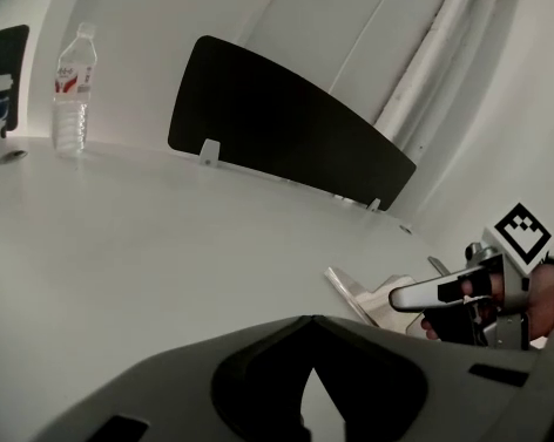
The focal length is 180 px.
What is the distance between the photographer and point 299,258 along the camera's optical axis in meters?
0.26

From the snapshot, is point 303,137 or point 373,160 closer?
point 303,137

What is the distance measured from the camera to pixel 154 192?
258 mm

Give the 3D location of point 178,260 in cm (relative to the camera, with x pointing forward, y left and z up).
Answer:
(18.2, 10.7, -4.1)

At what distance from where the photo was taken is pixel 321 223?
378mm

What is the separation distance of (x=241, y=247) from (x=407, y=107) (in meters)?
0.70

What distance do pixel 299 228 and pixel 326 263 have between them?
0.293 feet

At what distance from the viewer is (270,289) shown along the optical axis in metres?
0.19

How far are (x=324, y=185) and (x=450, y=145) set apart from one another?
781 millimetres

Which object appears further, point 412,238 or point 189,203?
point 412,238

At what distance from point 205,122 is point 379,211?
0.71 m

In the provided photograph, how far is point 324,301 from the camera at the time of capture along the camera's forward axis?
20.0 centimetres

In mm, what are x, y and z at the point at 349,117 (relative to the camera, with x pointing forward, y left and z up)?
(420, -184, 285)

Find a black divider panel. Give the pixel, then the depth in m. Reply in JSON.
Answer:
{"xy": [288, 123], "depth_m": 0.401}

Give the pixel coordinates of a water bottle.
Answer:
[73, 75]

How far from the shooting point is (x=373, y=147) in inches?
19.33

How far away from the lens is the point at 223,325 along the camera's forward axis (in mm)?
143

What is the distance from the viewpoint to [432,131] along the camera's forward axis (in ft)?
1.81

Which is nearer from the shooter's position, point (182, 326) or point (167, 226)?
point (182, 326)
